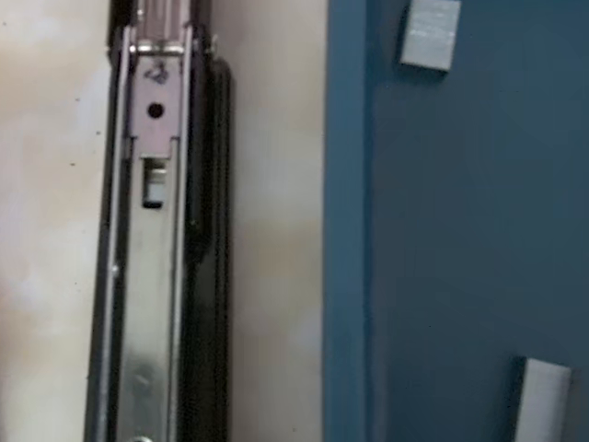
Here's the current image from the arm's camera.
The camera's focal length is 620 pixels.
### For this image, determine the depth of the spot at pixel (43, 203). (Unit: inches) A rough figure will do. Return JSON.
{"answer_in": 6}

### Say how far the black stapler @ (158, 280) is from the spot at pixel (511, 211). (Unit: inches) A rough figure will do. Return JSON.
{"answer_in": 3}

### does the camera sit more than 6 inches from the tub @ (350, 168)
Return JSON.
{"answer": false}

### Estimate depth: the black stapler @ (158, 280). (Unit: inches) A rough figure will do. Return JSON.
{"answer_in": 5}

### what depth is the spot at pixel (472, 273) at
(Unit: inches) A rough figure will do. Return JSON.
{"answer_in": 6}

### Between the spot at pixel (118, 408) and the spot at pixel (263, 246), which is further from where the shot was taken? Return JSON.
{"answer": "spot at pixel (263, 246)"}

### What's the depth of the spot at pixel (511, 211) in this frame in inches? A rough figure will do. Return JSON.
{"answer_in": 6}

